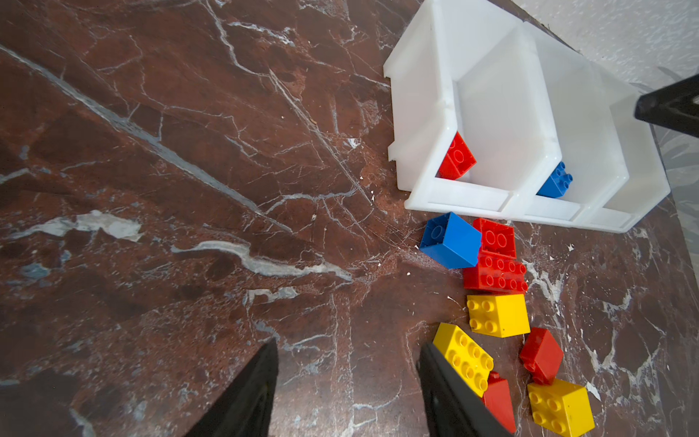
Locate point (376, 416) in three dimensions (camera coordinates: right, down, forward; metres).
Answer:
(0.021, 0.141, 0.185)

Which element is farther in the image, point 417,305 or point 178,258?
point 417,305

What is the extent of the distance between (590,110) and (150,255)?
1.451 feet

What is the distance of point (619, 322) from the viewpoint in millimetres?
340

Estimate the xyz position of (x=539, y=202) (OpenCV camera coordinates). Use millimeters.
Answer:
(197, -14, 254)

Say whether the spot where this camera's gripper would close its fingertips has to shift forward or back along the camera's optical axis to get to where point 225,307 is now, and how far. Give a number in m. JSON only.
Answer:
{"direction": "forward", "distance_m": 0.069}

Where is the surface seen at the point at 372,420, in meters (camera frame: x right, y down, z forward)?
(0.018, 0.142, 0.183)

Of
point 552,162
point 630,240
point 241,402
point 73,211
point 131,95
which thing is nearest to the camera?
point 241,402

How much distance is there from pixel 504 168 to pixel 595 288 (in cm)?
24.5

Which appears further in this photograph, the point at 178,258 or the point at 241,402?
the point at 178,258

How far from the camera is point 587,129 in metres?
0.283

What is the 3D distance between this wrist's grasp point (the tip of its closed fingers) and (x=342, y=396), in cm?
11.0

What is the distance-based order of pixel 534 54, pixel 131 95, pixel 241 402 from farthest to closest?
pixel 534 54 > pixel 131 95 > pixel 241 402

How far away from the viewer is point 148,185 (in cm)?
16.1

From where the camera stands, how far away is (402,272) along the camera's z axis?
0.221 meters

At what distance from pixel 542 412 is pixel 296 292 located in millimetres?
262

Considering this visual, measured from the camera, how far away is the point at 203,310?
158mm

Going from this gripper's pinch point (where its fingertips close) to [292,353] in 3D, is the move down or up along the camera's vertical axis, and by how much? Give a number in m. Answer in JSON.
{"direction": "down", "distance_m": 0.039}

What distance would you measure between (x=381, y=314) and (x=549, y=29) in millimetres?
644

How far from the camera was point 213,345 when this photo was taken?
6.13 inches

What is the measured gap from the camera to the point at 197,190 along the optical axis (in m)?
0.171

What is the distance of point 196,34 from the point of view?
19.5 cm

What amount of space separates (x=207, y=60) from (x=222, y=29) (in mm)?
33

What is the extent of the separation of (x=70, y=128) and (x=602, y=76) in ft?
1.717

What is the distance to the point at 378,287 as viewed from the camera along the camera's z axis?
0.685 ft

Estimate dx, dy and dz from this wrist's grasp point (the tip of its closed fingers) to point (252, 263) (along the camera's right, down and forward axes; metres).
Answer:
(-0.067, -0.020, 0.081)

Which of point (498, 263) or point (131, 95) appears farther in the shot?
point (498, 263)
